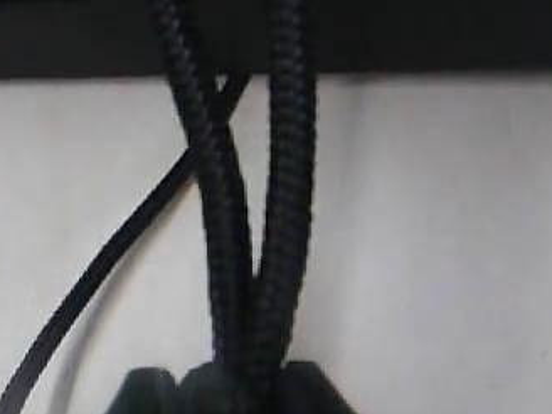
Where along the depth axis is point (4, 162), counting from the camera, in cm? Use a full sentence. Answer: The camera sees point (4, 162) at a depth of 30.0 cm.
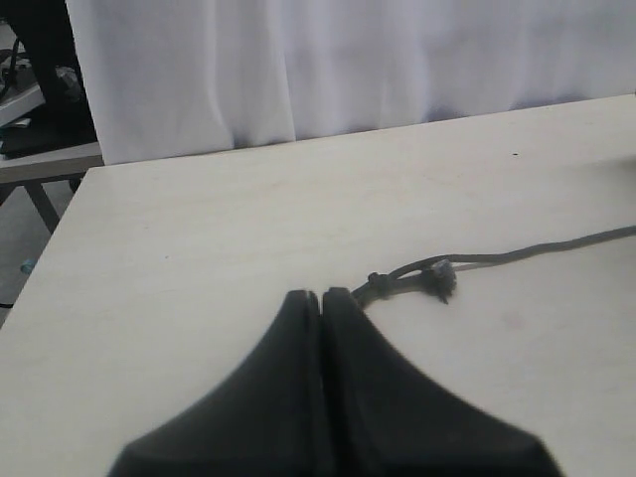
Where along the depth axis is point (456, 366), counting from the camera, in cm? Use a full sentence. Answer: The camera sees point (456, 366) at a depth of 33.6 cm.
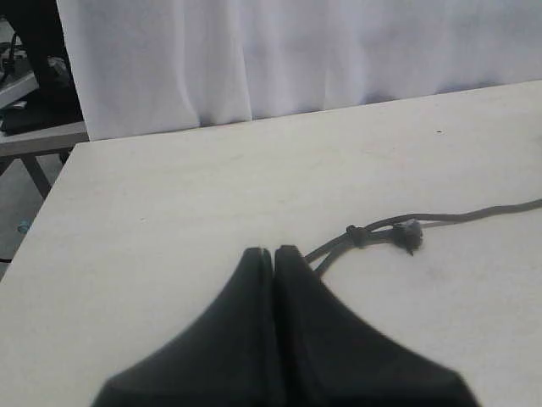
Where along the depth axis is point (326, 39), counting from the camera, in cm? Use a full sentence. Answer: The camera sees point (326, 39) at a depth of 61.1 cm.
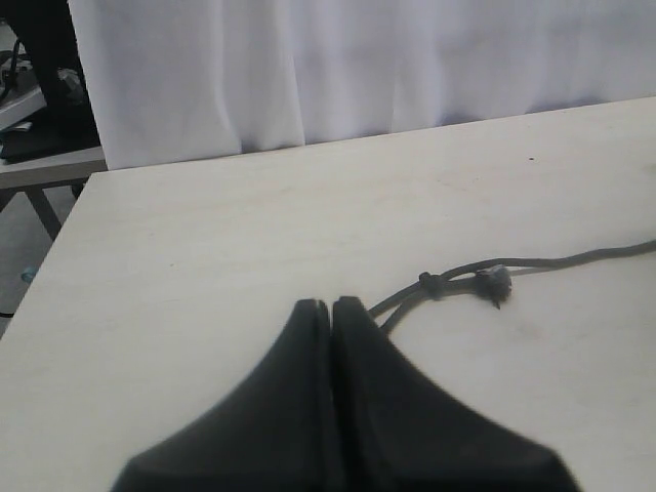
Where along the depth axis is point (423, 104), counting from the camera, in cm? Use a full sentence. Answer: The camera sees point (423, 104) at a depth of 66.1 cm.
